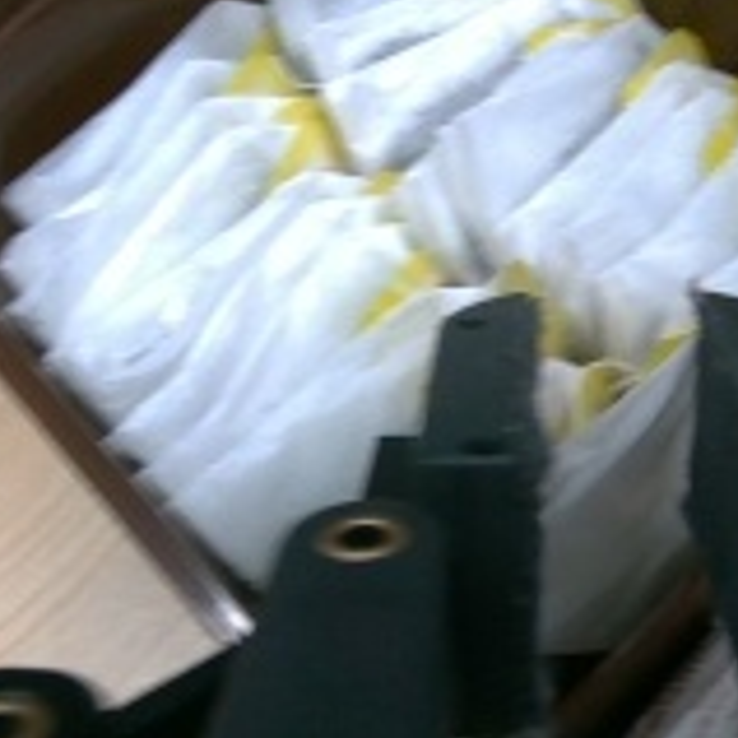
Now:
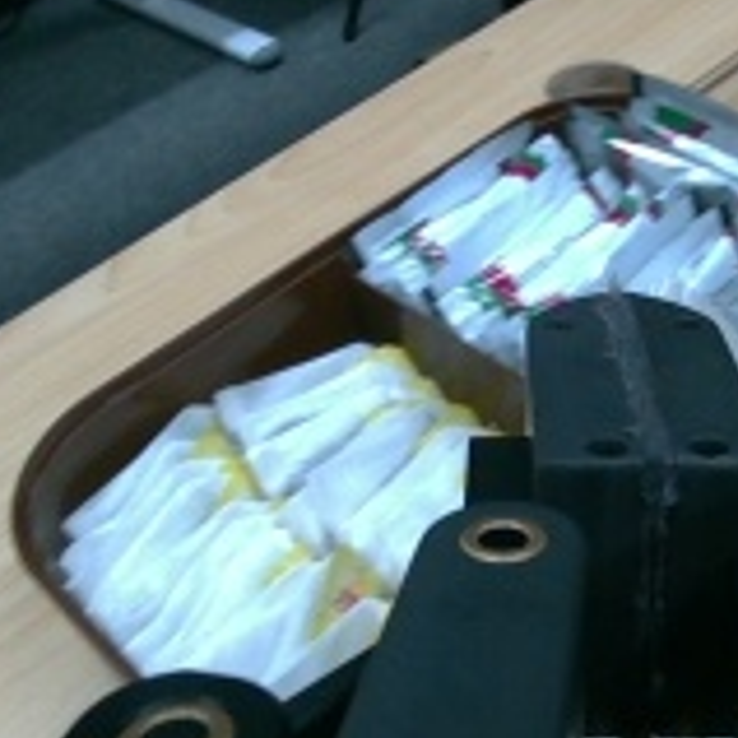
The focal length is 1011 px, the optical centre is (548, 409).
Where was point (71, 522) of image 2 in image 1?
[19, 193]
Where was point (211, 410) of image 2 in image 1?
[260, 11]
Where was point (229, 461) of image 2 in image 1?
[295, 102]
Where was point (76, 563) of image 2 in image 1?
[29, 267]
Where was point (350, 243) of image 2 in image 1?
out of view
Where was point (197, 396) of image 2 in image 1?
out of view
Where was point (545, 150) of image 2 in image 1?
out of view
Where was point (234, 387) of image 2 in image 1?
out of view
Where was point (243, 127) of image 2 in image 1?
out of view
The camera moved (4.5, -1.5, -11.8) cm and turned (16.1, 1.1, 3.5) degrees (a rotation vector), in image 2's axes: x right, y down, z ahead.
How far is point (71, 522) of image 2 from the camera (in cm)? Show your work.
Same point in image 1: (19, 193)
Lens distortion: small
Without the rotation = (19, 193) rotated by (-16.1, -1.1, -3.5) degrees = (-1, 513)
Parallax in x = -1 - 71 = -72 px
Pixels from centre = -1 - 548 = -549 px
Depth = (focal length * move right - pixels from centre * move ahead) / parallax = (1011 * 4.5 - (-549) * (-11.8)) / (-72) = (4549.5 - 6478.2) / (-72) = -1928.7 / (-72) = 26.8 cm
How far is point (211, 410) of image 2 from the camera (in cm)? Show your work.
Same point in image 1: (260, 11)
Lens distortion: small
Without the rotation = (260, 11) rotated by (-16.1, -1.1, -3.5) degrees = (244, 330)
Parallax in y = 330 - 410 = -80 px
Pixels from centre = 330 - 409 = -79 px
Depth = (focal length * move down - pixels from centre * move ahead) / parallax = (1011 * (-1.5) - (-79) * (-11.8)) / (-80) = (-1516.5 - 932.2) / (-80) = -2448.7 / (-80) = 30.6 cm
